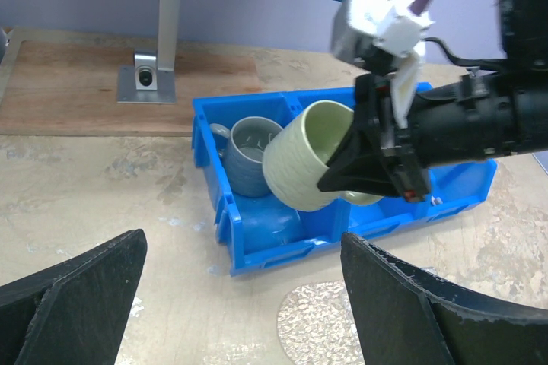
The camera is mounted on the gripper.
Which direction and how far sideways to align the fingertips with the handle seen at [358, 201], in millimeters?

112mm right

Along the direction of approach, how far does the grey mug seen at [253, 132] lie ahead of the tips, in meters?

0.329m

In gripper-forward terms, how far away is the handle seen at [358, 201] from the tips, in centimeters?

13.7cm

